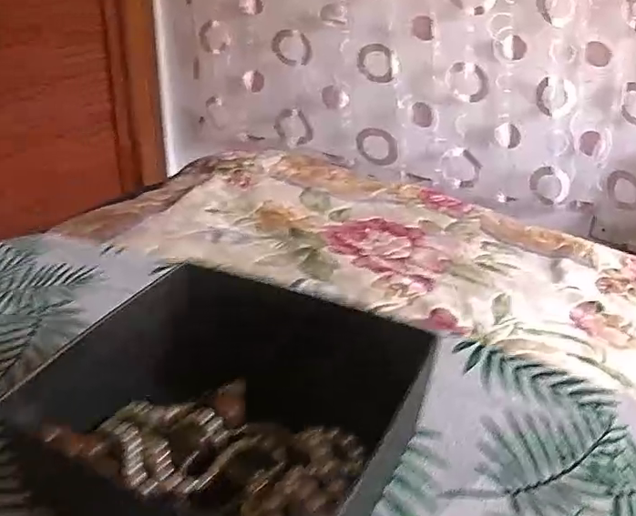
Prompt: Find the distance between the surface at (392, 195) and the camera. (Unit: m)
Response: 1.395 m

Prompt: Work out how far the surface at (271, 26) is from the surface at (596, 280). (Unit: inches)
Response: 59.0 in

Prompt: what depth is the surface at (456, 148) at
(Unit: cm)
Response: 200.6 cm

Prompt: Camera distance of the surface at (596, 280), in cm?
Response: 111.2 cm

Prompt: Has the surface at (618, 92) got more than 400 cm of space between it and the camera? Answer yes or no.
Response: no

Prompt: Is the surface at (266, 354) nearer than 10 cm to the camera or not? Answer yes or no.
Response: no

